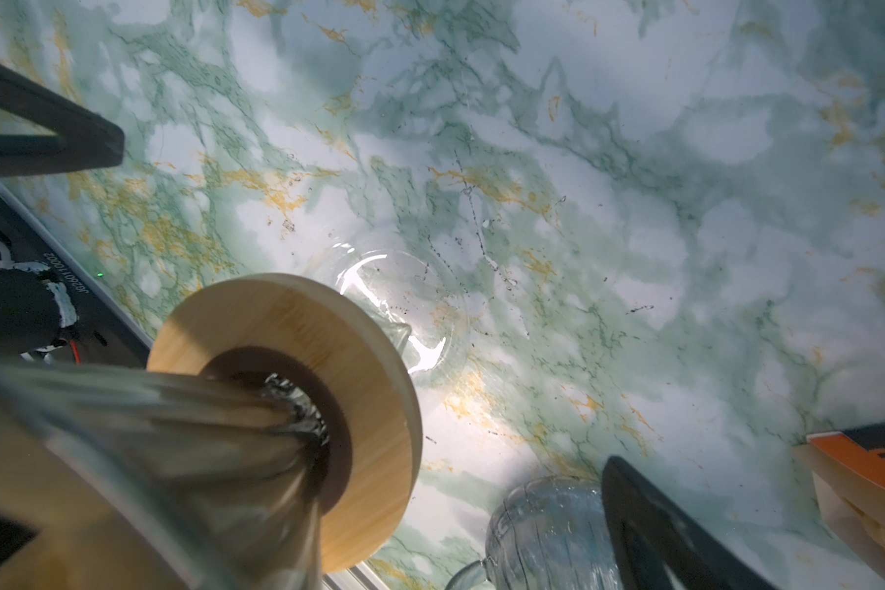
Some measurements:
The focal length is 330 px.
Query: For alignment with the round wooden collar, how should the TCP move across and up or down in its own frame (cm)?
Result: left: 5.1 / up: 3.3
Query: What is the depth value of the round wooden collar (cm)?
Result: 10.1
